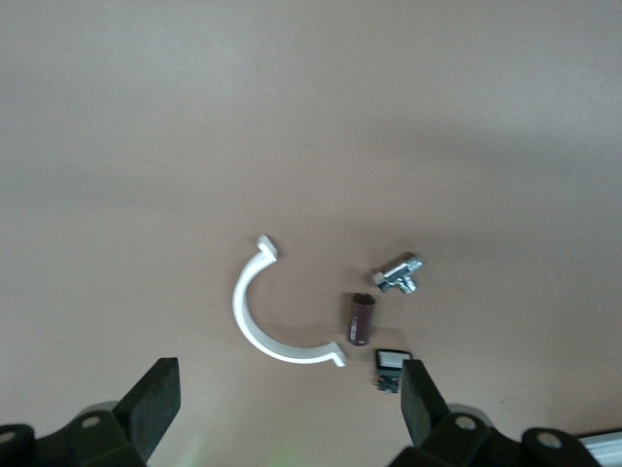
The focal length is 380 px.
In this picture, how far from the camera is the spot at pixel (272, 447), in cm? 58.3 cm
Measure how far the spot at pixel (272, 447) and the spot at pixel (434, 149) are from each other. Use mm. 496 mm
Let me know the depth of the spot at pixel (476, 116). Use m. 0.398 m
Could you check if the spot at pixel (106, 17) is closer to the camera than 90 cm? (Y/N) Y
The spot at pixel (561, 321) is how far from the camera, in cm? 48.3 cm
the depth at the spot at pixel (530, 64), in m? 0.378 m
